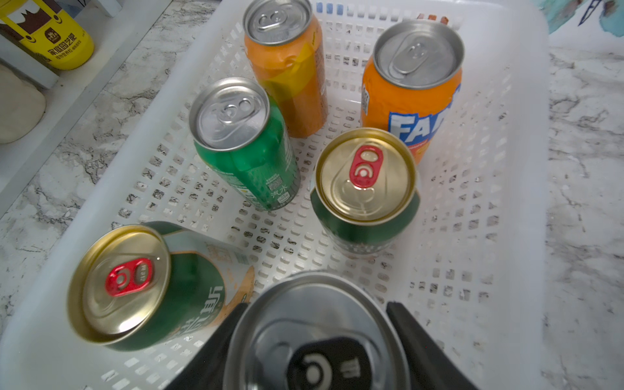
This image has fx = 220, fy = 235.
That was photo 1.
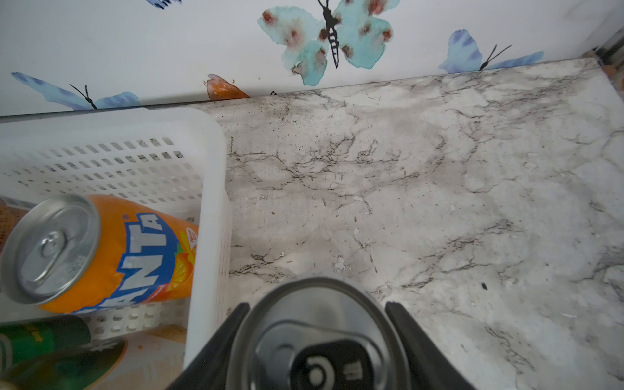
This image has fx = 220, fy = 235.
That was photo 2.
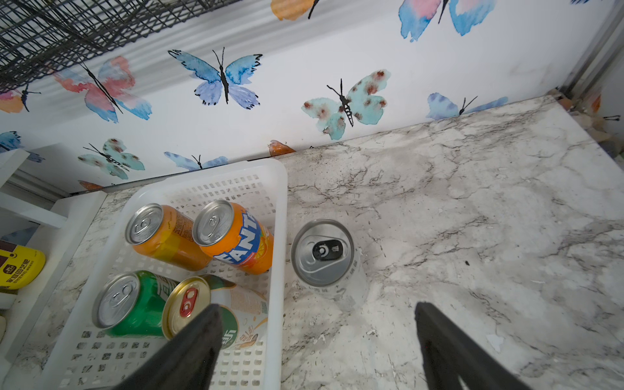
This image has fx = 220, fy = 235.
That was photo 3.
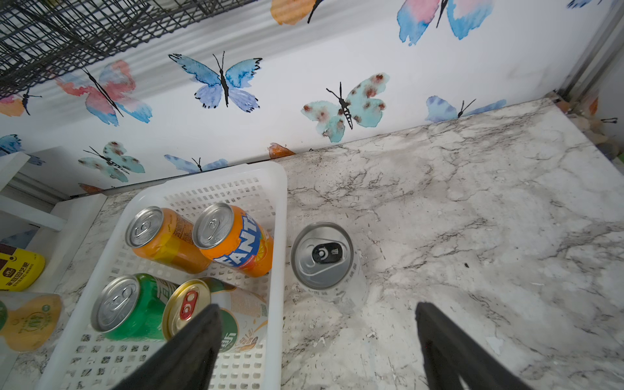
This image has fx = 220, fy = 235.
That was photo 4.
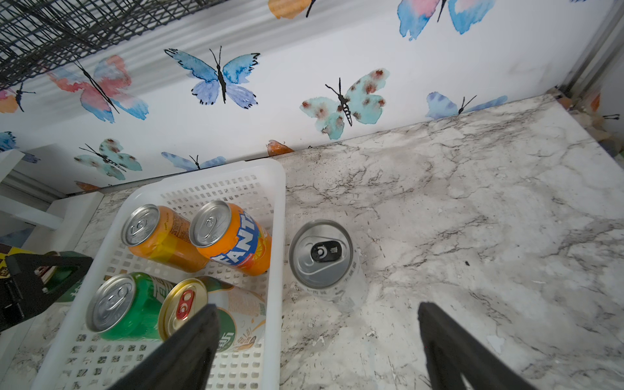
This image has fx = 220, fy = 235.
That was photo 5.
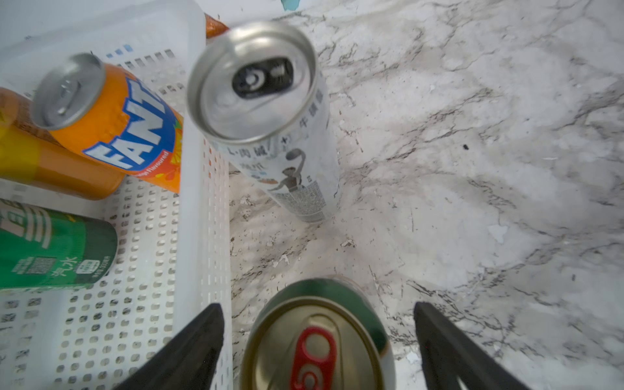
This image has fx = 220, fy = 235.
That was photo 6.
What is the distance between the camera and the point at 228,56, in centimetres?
9.2 cm
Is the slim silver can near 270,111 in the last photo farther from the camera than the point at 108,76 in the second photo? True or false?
false
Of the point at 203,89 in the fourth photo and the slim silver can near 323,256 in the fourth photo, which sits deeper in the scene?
the point at 203,89 in the fourth photo
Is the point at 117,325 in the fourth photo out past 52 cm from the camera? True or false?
false
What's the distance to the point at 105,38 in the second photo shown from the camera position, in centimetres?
24.0 cm
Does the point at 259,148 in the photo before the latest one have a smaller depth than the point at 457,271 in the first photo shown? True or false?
false
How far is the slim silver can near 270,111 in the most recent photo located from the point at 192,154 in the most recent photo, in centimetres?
7.2 cm
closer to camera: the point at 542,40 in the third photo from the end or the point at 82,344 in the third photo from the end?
the point at 82,344 in the third photo from the end
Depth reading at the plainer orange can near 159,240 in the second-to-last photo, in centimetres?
27.0 cm
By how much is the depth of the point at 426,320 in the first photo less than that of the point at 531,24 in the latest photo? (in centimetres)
7.1 cm
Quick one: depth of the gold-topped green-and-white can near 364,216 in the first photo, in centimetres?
10.8 cm
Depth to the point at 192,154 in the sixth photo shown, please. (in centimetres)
12.8 cm
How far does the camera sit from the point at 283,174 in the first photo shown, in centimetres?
17.7 cm
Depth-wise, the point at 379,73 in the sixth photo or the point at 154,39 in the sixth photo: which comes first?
the point at 154,39 in the sixth photo
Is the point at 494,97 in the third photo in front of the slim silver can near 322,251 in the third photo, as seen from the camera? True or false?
false
